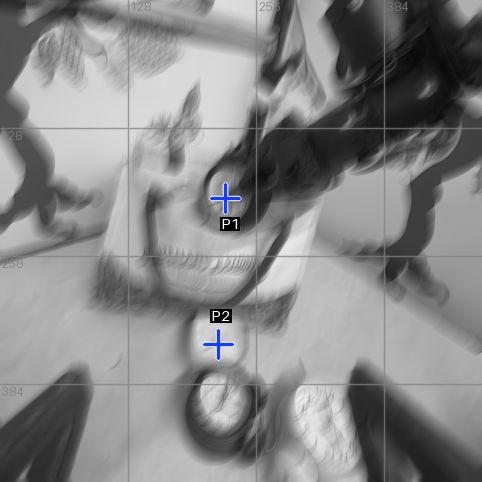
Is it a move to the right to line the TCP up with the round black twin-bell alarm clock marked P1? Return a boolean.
true
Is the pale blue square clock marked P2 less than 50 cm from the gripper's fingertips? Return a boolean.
true
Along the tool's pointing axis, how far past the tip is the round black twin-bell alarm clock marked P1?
28.3 cm
